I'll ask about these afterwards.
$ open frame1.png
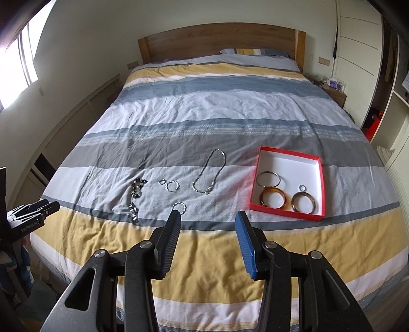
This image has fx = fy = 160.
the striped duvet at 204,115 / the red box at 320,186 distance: 0.54 m
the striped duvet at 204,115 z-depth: 0.67 m
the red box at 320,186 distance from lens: 0.37 m
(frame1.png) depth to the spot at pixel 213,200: 0.41 m
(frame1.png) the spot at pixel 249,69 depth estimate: 1.08 m
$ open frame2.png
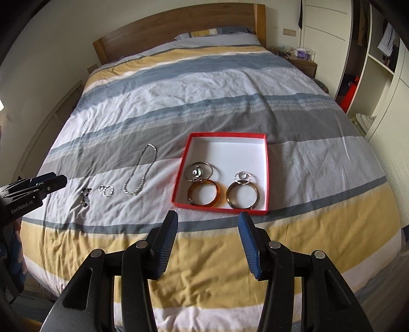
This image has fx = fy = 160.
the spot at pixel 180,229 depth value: 0.32 m
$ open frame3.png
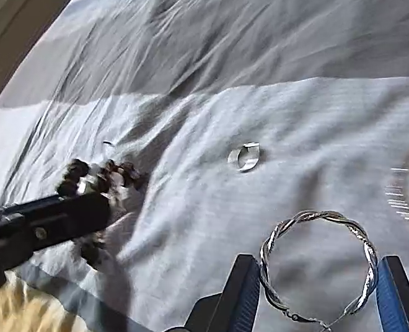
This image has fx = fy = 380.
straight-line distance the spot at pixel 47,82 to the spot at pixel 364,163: 0.52 m
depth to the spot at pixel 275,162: 0.23 m
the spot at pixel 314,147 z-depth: 0.21 m
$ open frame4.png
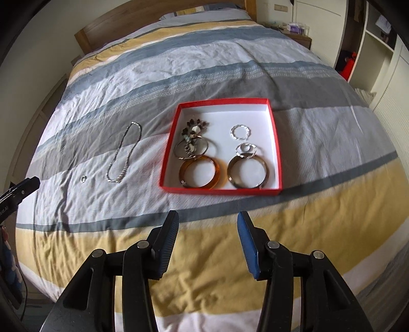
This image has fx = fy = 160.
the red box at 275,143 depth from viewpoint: 0.26 m
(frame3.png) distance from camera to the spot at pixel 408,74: 0.20 m
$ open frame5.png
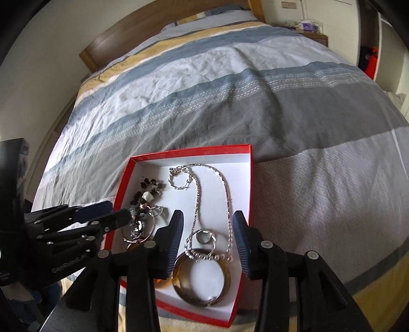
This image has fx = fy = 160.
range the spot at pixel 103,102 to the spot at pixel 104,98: 0.05 m
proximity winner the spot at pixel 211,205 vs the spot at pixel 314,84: the spot at pixel 211,205
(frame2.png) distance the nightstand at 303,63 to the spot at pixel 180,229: 1.79 m
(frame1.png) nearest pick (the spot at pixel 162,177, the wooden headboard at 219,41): the spot at pixel 162,177
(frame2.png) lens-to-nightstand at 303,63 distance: 1.08 m
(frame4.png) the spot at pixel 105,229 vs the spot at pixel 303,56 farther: the spot at pixel 303,56
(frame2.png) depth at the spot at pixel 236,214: 0.33 m
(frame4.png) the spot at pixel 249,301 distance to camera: 0.19 m
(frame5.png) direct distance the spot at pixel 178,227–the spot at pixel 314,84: 0.37 m
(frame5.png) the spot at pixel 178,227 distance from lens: 0.10 m
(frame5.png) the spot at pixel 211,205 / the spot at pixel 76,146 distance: 0.64 m
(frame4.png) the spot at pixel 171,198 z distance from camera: 0.28 m
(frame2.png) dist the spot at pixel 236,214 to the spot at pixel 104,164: 0.46 m
